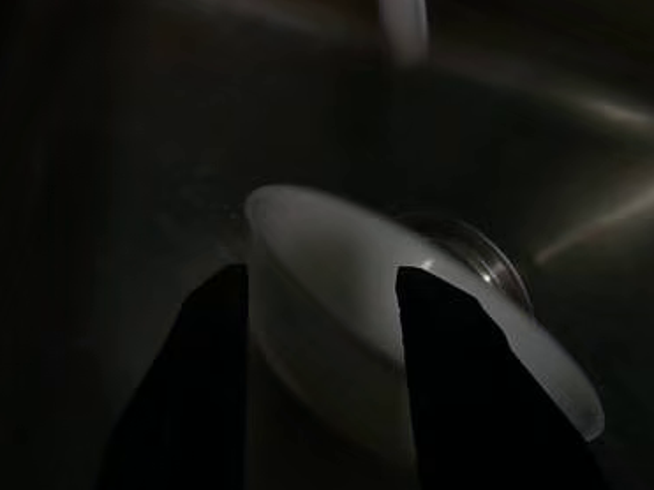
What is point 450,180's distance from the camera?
0.376 metres

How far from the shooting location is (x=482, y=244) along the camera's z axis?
1.218 ft

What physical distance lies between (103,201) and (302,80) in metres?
0.120

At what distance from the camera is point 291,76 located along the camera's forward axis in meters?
0.352

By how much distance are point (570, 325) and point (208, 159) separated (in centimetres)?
20.4

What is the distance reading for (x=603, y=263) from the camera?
0.402 m

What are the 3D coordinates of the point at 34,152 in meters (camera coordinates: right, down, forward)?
(-0.126, -0.040, 0.292)

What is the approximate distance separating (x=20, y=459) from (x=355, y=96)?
0.751 feet

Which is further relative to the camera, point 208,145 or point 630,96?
point 630,96

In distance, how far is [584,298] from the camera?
389 millimetres

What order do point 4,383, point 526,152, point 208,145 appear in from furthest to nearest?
1. point 526,152
2. point 208,145
3. point 4,383

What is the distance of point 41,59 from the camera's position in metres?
0.301

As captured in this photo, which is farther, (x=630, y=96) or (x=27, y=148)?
(x=630, y=96)

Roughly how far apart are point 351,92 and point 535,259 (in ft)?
0.428

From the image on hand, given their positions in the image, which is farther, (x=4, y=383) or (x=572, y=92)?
(x=572, y=92)

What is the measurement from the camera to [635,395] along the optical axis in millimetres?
378

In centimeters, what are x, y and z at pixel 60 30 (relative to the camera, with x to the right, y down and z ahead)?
(-12.3, -9.9, 31.0)

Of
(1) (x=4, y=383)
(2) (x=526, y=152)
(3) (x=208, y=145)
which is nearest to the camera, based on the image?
(1) (x=4, y=383)

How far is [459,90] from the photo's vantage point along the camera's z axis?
0.392m

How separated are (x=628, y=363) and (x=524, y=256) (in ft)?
0.247

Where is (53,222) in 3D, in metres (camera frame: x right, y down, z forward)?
(-0.114, -0.009, 0.286)

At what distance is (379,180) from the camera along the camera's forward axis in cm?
35.7

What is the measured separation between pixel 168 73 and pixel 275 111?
2.18 inches
